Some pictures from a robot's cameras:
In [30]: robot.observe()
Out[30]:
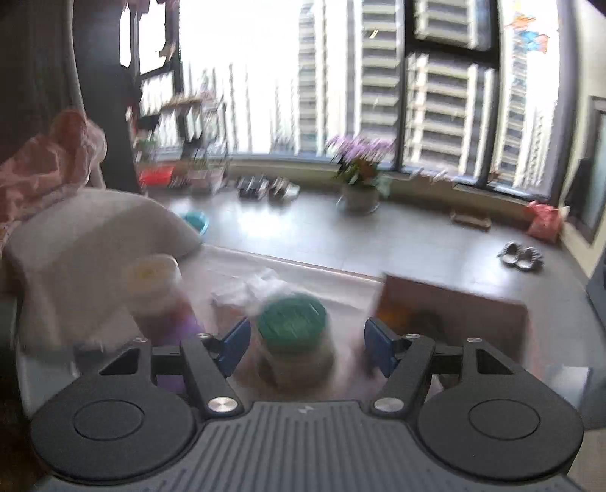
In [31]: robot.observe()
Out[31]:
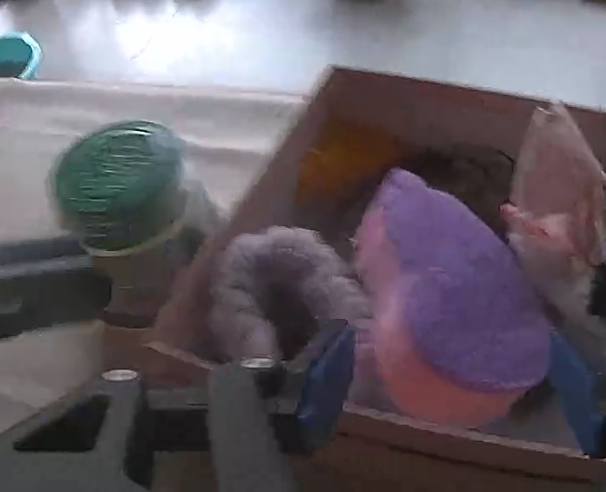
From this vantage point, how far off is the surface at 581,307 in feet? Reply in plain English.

Roughly 0.8 feet.

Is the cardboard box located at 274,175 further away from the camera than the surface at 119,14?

Nope.

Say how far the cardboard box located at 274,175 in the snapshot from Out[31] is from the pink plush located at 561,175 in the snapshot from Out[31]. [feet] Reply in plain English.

I get 0.5 feet.

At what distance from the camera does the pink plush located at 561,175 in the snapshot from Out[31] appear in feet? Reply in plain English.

Maybe 0.8 feet.

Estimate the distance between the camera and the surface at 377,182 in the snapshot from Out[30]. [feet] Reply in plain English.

The surface at 377,182 in the snapshot from Out[30] sits about 6.1 feet away.

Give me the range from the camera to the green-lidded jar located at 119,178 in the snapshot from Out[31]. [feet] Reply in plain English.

I'd say 0.9 feet.

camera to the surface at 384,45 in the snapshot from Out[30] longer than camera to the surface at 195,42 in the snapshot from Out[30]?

Nope.

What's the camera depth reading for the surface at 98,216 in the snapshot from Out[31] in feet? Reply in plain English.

That's 0.9 feet.

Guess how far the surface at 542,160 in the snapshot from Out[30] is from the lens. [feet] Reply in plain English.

About 5.4 feet.

